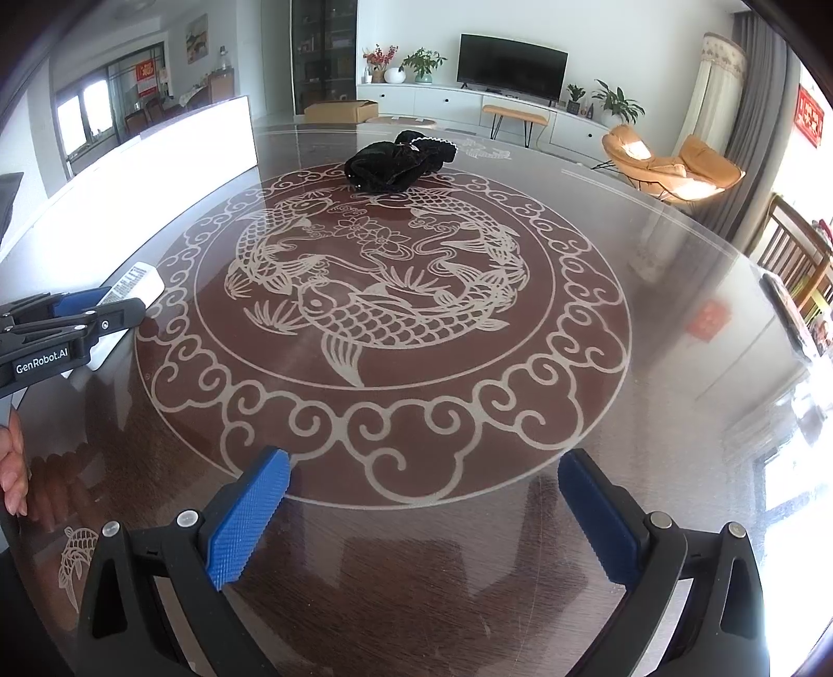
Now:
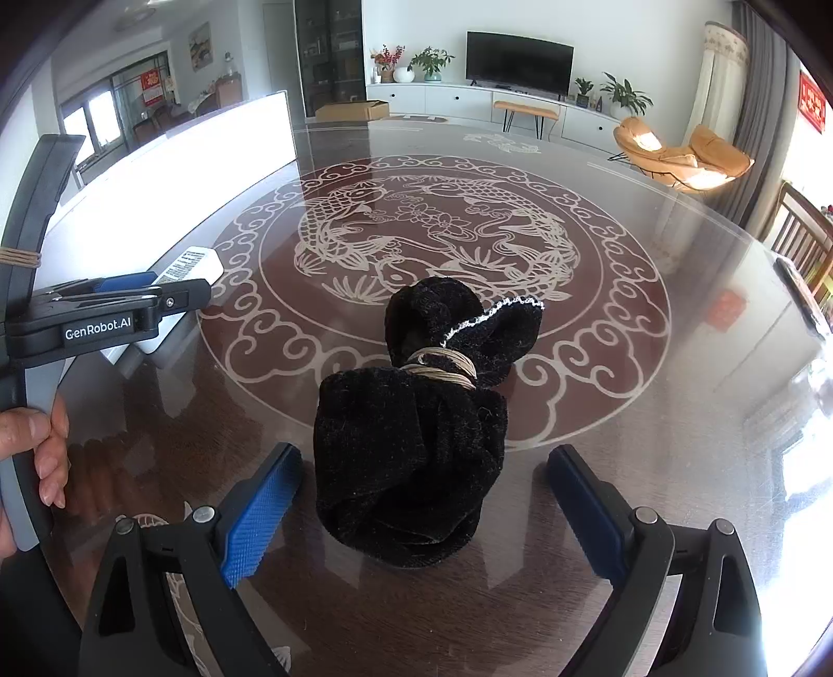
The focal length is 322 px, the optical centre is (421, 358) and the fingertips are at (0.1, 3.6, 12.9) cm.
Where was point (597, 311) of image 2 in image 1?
[538, 342]
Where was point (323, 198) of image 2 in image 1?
[268, 209]
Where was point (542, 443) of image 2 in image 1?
[445, 501]
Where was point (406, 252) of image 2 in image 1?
[332, 274]
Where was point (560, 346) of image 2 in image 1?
[482, 386]
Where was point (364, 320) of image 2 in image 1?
[275, 351]
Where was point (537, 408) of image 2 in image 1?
[441, 461]
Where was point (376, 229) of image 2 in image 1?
[309, 247]
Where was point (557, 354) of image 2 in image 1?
[477, 396]
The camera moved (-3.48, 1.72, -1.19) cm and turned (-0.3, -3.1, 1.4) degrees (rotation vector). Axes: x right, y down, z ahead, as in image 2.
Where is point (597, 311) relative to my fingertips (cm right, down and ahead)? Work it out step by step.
In image 1: (538, 342)
Lens distortion: too large to triangulate
Estimated depth ≈ 16.8 cm
Right of the camera ≈ 10.4 cm
Down from the camera ≈ -2.8 cm
From the fingertips = (right, down, depth) - fingertips = (10.4, -2.8, 16.8) - (0.1, 3.6, 12.9) = (10.3, -6.4, 3.9) cm
Between the fingers? no
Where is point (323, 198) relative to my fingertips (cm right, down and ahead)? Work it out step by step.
In image 1: (268, 209)
Lens distortion: too large to triangulate
Estimated depth ≈ 25.4 cm
Right of the camera ≈ -8.9 cm
Down from the camera ≈ -14.4 cm
From the fingertips = (right, down, depth) - fingertips = (-8.9, -14.4, 25.4) - (0.1, 3.6, 12.9) = (-9.0, -18.0, 12.5) cm
Between the fingers? no
